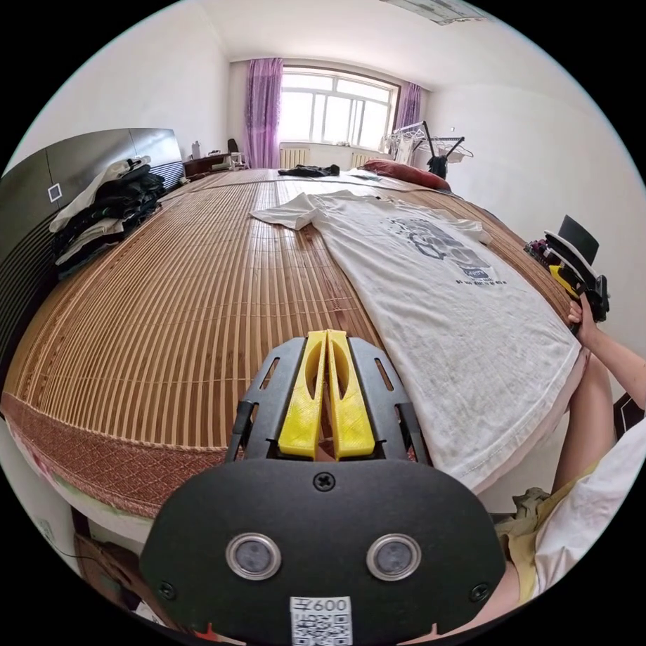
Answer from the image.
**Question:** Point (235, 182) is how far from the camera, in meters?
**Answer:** 0.862 m

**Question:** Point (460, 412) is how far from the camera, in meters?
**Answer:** 0.161 m

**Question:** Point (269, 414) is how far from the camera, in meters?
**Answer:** 0.071 m

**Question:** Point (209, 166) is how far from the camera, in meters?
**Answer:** 1.451 m

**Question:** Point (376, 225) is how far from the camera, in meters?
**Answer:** 0.494 m

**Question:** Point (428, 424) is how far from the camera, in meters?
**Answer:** 0.154 m

